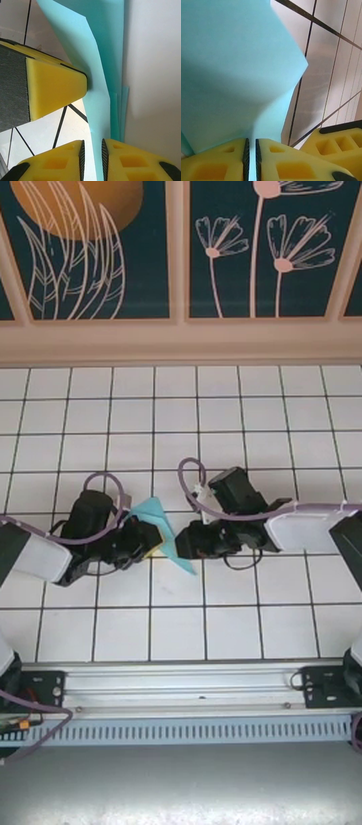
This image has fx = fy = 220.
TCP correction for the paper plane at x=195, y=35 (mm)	left by 19, up by 51
